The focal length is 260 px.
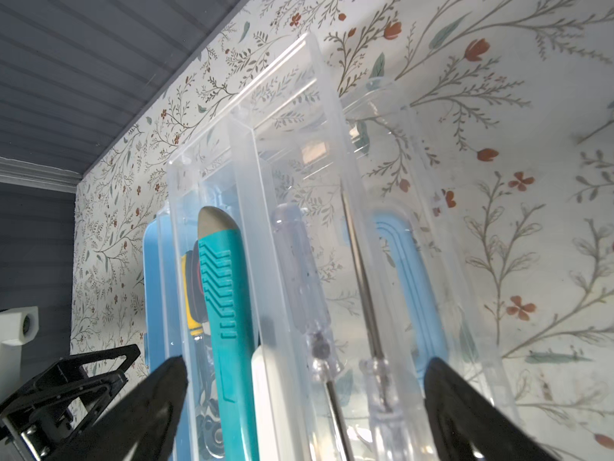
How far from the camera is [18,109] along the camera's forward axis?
1.683 feet

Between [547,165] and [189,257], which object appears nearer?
[547,165]

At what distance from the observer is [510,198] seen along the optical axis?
0.171 meters

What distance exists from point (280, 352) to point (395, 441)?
0.054m

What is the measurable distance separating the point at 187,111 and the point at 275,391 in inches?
16.71

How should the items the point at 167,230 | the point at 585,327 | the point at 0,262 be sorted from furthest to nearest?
the point at 0,262 > the point at 167,230 > the point at 585,327

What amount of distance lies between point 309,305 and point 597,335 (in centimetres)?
16.5

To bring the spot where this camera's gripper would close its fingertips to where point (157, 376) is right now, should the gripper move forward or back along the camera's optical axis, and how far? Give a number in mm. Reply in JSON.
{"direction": "back", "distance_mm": 17}

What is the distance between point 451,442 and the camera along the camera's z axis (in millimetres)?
83

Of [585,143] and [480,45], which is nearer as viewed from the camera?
[585,143]

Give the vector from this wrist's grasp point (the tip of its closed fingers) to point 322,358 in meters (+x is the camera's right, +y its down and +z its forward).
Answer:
(0.008, 0.001, 0.012)

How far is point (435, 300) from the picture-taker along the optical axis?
7.57 inches

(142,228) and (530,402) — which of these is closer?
(530,402)

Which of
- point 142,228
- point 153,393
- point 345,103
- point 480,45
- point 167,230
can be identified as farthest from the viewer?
point 142,228

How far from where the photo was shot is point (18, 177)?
0.677 metres

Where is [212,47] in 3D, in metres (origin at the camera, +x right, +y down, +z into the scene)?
(-0.144, -0.260, 0.386)

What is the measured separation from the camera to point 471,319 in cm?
17.9

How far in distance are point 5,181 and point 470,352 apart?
3.415ft

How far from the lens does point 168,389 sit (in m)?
0.081

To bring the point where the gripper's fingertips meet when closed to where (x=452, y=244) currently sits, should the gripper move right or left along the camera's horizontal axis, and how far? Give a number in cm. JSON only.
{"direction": "right", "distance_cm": 10.7}

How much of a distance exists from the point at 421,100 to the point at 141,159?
1.670ft

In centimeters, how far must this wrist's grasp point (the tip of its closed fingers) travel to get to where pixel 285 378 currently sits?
2.8

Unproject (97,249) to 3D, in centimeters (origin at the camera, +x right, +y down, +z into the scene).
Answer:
(-49.3, 4.1, 60.3)

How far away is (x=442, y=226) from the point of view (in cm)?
19.3

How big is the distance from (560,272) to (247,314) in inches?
7.26

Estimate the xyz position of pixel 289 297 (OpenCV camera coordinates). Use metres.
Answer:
(-0.008, 0.028, 0.117)

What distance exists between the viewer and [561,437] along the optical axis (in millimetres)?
151
